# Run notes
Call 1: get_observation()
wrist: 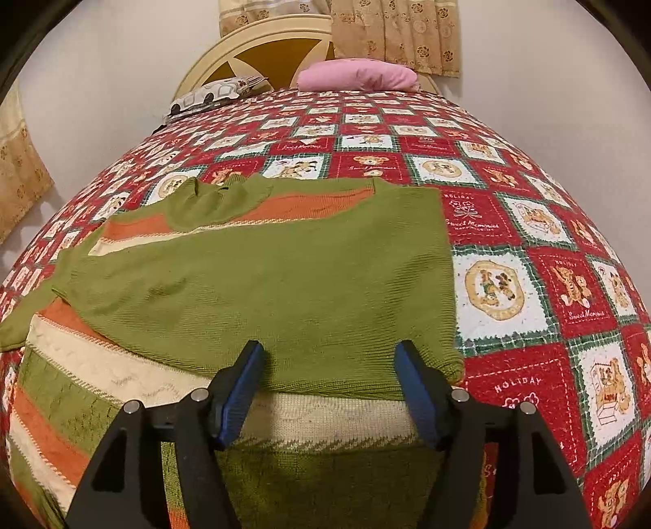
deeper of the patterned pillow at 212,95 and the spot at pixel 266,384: The patterned pillow at 212,95.
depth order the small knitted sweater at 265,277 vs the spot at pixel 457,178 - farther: The spot at pixel 457,178.
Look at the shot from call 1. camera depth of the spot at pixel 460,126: 41cm.
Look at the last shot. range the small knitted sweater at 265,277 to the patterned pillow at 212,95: 136cm.
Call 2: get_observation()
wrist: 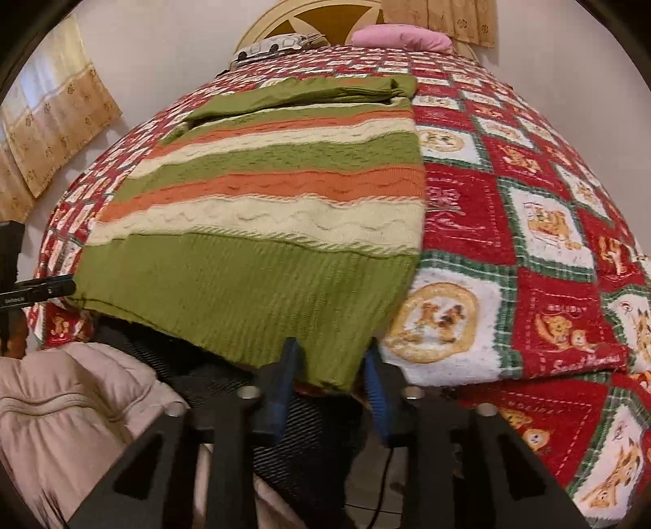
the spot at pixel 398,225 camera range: 15cm.
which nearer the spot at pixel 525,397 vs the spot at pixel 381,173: The spot at pixel 525,397.
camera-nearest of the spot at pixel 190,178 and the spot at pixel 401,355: The spot at pixel 401,355.
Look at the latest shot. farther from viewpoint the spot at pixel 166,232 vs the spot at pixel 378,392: The spot at pixel 166,232.
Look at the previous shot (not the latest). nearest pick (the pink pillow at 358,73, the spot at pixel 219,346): The spot at pixel 219,346.
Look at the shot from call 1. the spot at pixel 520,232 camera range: 17cm.
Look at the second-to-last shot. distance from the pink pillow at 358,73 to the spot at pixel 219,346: 110cm.
